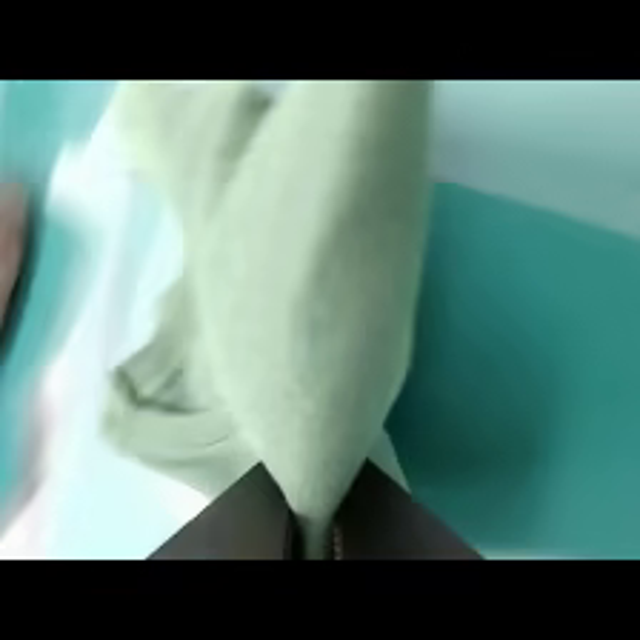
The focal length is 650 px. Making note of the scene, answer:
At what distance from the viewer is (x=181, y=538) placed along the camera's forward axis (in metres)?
0.11

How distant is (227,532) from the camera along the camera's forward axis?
0.367ft

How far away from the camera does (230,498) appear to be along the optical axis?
0.13 m

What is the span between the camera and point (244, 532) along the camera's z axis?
0.368 feet

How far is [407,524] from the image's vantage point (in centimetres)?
11.5

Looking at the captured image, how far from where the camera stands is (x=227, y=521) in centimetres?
11.6

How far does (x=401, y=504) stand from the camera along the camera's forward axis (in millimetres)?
124

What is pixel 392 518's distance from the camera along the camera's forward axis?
118mm

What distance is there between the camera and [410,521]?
4.59 inches
